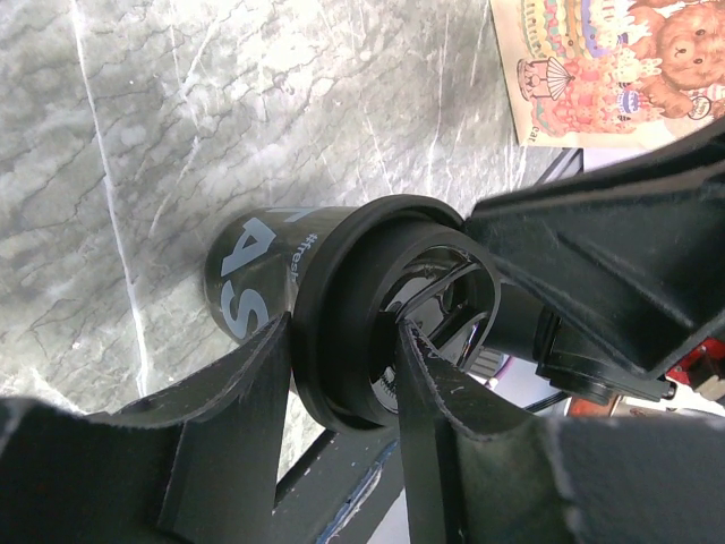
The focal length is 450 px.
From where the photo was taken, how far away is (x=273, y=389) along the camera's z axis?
0.110 m

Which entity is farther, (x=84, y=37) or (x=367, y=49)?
(x=367, y=49)

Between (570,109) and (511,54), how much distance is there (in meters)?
0.066

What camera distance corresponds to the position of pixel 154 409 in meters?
0.073

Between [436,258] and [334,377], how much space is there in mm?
52

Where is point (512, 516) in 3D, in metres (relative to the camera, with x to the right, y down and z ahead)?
(0.015, 0.023, 0.042)

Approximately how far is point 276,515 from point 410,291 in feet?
0.656

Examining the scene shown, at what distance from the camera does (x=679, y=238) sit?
0.439 ft

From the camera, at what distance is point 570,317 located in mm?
154

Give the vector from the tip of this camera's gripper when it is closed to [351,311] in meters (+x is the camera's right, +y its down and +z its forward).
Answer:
(0.003, -0.007, -0.019)

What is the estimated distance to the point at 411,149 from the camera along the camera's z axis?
0.990 feet

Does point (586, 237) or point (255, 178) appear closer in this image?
point (586, 237)

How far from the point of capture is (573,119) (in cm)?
36.8

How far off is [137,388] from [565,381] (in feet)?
0.952

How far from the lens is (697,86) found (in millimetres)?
298

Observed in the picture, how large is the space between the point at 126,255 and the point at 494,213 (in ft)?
0.472

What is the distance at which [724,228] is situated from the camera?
0.128 m

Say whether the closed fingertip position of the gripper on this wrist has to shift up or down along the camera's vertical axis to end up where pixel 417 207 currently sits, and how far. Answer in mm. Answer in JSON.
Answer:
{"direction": "up", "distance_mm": 41}

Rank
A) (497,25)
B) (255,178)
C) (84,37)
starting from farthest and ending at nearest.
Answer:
(497,25) > (255,178) > (84,37)

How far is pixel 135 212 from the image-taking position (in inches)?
6.92

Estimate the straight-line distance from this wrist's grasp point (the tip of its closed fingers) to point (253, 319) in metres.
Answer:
0.043

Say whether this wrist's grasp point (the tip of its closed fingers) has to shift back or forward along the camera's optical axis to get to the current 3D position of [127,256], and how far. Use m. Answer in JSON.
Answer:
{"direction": "forward", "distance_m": 0.028}

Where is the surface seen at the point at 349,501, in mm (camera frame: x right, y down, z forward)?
(-8, 165, 321)

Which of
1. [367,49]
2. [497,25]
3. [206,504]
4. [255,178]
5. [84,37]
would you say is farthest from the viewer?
[497,25]

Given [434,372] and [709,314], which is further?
[709,314]

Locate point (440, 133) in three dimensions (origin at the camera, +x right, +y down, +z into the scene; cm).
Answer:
(5.8, -10.4, 32.4)

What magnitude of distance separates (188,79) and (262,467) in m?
0.156
